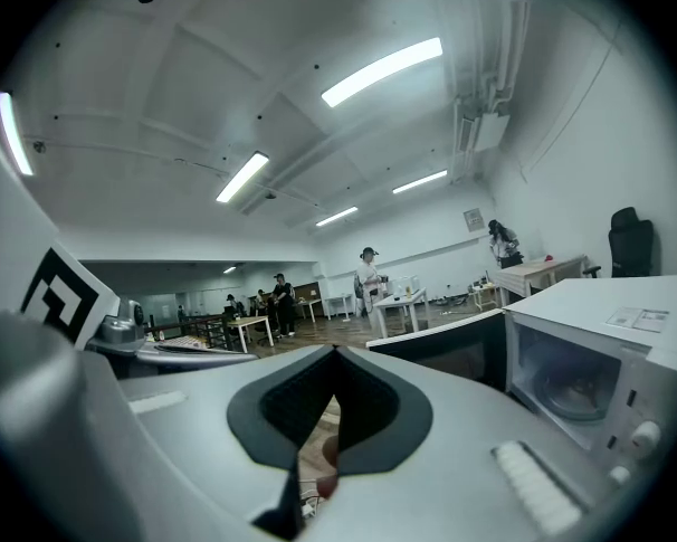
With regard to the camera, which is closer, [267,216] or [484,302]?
[484,302]

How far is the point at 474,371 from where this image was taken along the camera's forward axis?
0.338 m

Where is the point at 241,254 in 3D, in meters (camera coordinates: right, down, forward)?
(-2.293, -0.386, 3.692)

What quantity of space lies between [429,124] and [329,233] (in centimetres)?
442.0

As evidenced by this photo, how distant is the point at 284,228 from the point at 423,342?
203.42 inches

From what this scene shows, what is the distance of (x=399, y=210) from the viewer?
15.334ft

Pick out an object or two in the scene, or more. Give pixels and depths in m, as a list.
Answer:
- door [448, 348]: 0.353 m

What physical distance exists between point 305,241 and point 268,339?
328.5 cm

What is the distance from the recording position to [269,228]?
4.488 meters

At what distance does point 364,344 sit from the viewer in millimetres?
2933

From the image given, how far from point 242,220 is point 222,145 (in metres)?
2.009

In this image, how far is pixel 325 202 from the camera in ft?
14.582

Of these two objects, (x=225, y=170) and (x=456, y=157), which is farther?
(x=456, y=157)

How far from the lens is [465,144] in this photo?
2.067m

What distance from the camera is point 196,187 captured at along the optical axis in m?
2.537

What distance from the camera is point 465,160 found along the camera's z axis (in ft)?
9.246

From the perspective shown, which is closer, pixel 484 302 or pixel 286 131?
pixel 286 131

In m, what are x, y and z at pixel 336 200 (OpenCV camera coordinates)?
(-0.042, -1.873, 4.298)
